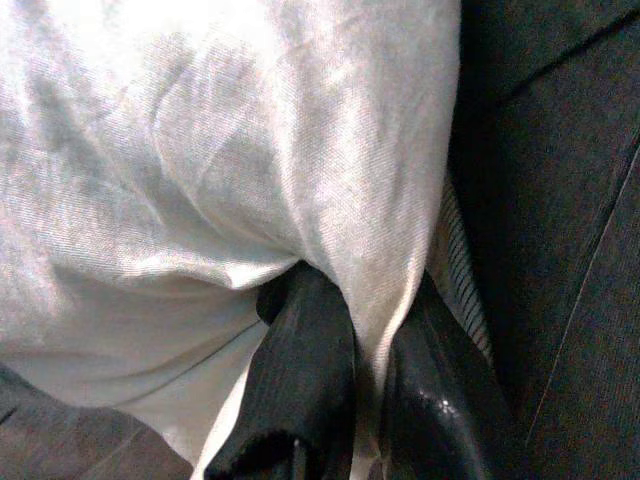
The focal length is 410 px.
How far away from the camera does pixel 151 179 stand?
0.070 metres

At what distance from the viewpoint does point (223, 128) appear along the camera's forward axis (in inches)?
2.54

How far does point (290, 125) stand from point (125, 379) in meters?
0.103

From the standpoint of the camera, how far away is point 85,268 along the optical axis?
9.7 centimetres

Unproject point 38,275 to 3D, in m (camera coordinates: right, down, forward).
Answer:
(-0.072, 0.010, 0.102)

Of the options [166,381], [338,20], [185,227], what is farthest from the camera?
[166,381]

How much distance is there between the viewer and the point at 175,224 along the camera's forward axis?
0.267 feet

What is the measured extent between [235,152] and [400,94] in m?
0.027

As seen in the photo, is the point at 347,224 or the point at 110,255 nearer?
the point at 347,224

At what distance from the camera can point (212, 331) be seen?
0.354 feet

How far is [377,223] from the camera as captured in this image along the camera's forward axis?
2.42 inches

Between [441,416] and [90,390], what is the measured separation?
0.383ft

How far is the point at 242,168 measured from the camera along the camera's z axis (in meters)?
0.067

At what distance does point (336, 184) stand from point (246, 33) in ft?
0.089

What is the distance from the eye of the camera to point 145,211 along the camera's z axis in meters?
0.082

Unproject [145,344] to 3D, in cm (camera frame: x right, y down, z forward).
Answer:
(-4.9, 3.0, 11.3)

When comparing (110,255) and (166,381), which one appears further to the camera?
(166,381)

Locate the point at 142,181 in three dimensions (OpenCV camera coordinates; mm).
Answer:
(-32, -10, 72)

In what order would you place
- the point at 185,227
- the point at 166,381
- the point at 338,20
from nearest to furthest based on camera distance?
the point at 338,20
the point at 185,227
the point at 166,381

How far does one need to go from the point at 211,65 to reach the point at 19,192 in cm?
5.7

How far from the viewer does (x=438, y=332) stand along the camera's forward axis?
0.210 ft

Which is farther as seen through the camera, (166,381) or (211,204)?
(166,381)

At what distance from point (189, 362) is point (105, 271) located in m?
0.040
